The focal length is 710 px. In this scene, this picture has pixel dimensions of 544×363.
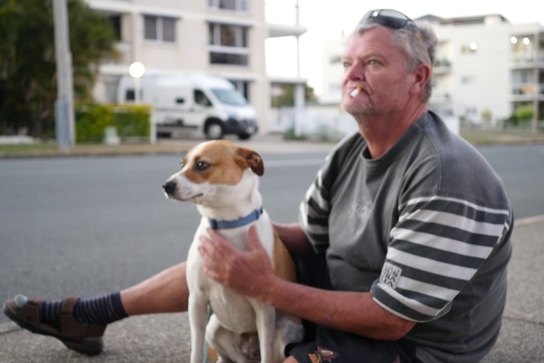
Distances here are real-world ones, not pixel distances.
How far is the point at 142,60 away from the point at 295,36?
32.8 ft

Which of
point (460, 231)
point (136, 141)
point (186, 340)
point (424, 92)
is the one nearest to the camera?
point (460, 231)

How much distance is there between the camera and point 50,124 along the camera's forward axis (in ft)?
83.1

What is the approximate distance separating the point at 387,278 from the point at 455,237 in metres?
0.28

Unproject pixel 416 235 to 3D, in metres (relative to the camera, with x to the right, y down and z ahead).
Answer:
(0.52, 0.19, 2.54)

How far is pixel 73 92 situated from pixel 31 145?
5702 mm

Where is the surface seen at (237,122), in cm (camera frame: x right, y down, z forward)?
(-131, -226, 2695)

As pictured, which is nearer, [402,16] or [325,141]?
[402,16]

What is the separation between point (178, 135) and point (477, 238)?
27124 millimetres

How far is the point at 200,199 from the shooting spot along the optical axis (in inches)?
112

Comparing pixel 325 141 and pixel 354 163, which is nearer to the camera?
pixel 354 163

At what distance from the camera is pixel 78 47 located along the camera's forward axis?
24938 mm

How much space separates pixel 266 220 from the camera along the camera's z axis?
307 cm

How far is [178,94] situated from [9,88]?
262 inches

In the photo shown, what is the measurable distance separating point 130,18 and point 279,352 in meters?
32.5

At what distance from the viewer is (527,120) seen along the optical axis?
5225 cm

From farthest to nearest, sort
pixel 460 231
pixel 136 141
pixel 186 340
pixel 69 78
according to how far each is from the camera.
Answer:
pixel 136 141
pixel 69 78
pixel 186 340
pixel 460 231

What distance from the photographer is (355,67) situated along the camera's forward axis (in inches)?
115

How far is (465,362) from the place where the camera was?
9.33 ft

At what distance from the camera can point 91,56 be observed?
25.2 m

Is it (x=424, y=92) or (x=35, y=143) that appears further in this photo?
(x=35, y=143)

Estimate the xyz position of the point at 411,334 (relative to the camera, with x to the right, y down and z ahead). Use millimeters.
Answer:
(542, 594, 2756)

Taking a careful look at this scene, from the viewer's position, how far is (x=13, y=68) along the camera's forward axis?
24.2 meters
